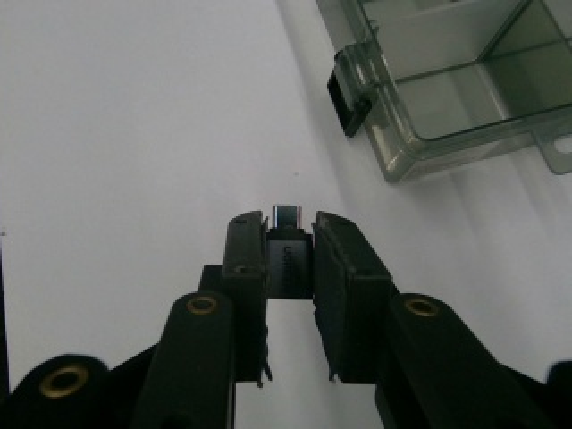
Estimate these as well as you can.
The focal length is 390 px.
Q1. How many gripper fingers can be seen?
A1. There are two gripper fingers in view.

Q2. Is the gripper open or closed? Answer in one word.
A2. Closed

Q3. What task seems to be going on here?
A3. A small black adapter is being handled, perhaps to be put in the clear box.

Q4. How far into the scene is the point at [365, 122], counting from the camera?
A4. 16.8 cm.

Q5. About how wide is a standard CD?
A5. About 12 centimetres

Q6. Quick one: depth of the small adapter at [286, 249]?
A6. 10.3 cm.

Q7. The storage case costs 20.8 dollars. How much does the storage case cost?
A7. The storage case costs 20.8 dollars.

